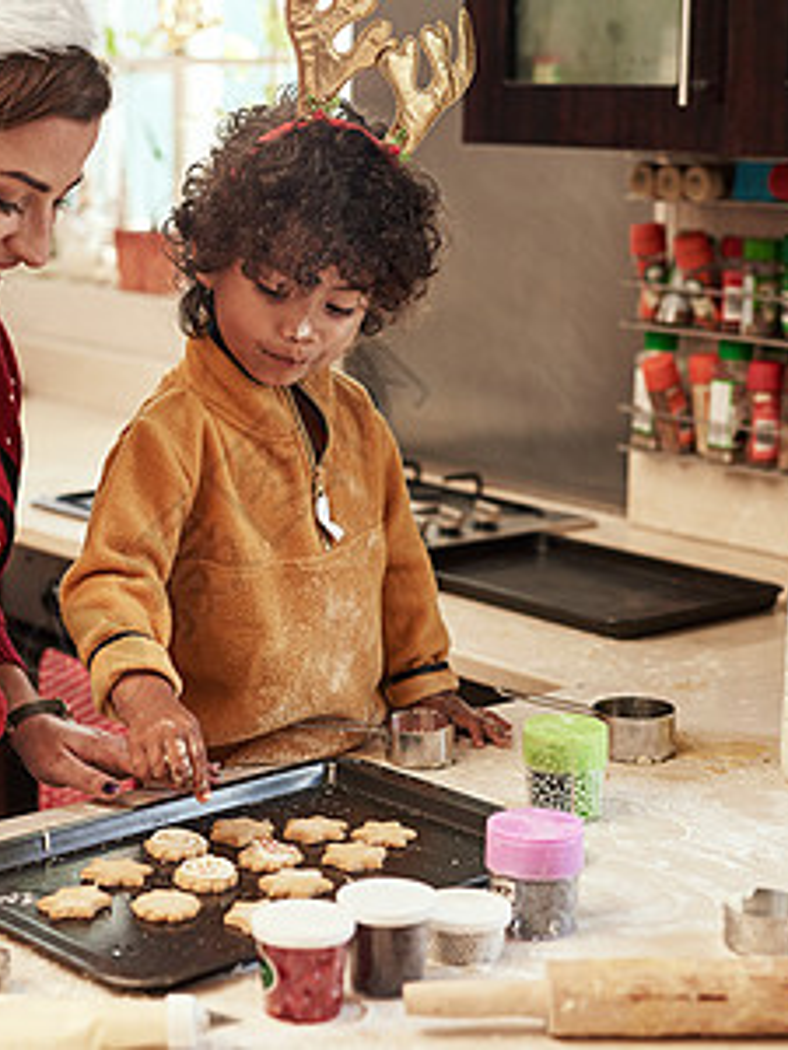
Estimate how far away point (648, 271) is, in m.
2.764
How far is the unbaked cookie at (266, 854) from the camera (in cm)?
153.5
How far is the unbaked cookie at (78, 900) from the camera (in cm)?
144.5
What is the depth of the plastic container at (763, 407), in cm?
263.3
